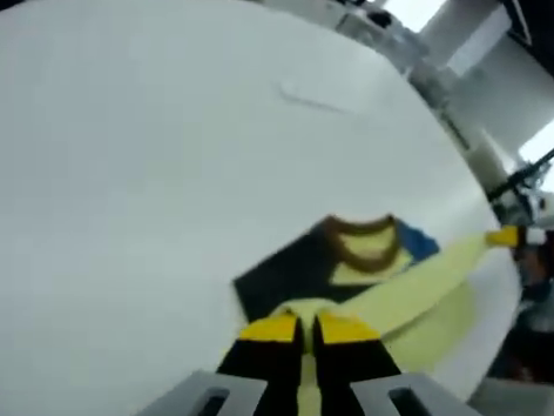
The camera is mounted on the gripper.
### Please tell me the depth of the point at <211, 195> as seen from the camera.
0.24 meters.

### Looking at this photo, what's the depth of the point at <328, 134>?
0.38 meters.

### Is a white table visible?
Yes.

